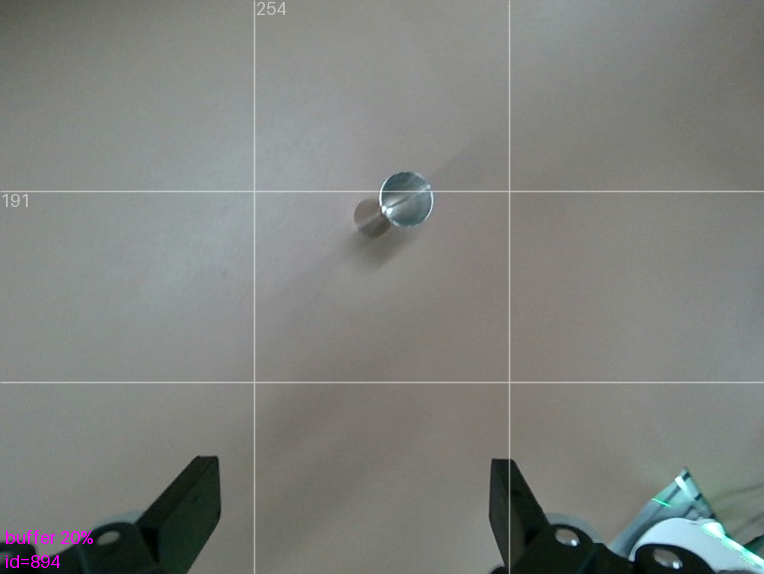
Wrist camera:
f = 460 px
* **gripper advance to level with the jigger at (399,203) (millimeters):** 241
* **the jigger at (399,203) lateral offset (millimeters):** 21 to the right
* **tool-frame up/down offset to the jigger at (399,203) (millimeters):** 116 up
